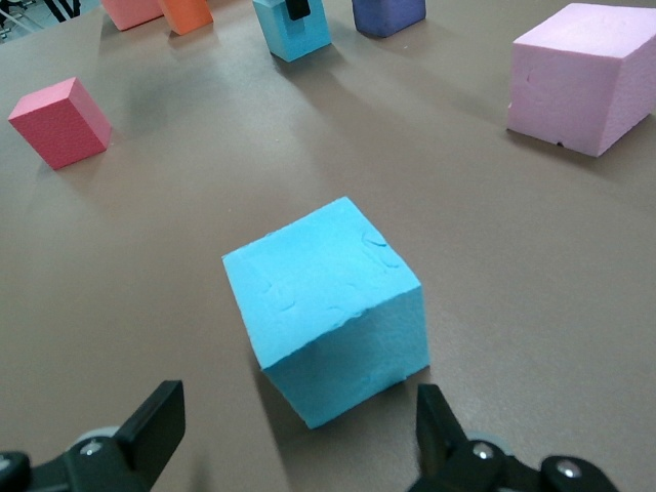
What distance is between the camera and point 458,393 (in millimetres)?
167

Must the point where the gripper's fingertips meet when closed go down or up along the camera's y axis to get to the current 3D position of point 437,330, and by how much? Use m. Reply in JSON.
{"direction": "up", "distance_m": 0.020}

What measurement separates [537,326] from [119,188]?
354 mm

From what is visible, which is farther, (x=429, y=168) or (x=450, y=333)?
(x=429, y=168)

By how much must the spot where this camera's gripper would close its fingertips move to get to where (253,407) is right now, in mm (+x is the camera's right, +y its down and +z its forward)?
(-25, 15, 22)

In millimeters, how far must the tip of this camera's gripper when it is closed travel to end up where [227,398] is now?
50

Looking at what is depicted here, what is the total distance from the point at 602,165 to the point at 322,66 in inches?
12.03

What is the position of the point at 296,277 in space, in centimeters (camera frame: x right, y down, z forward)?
(-1.3, 1.1, 15.1)

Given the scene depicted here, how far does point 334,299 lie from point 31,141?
0.42 metres

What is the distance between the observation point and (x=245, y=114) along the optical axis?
402 millimetres

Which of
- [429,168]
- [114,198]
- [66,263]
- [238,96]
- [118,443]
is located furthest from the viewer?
[238,96]

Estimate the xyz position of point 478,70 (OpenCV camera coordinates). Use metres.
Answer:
(0.131, -0.157, 0.349)

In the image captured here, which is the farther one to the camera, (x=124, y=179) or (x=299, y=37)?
(x=299, y=37)

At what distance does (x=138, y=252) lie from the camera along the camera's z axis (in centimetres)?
28.9

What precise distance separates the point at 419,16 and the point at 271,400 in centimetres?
45.0

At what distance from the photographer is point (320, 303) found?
140mm

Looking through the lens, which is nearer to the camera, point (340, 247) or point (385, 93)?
point (340, 247)

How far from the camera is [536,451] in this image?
14.6 centimetres

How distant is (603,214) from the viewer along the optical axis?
0.692ft

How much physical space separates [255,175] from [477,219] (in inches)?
6.93

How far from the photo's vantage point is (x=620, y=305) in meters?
0.17

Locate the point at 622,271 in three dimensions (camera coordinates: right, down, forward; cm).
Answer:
(13.9, 1.1, 18.7)

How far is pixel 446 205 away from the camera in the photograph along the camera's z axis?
24.5 cm

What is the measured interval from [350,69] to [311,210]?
0.22 meters

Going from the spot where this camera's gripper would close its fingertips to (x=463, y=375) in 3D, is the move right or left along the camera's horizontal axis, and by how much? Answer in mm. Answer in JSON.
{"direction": "right", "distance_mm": 69}

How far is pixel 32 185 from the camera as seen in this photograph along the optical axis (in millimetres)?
414

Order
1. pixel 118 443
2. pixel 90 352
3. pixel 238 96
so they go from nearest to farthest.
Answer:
pixel 118 443, pixel 90 352, pixel 238 96
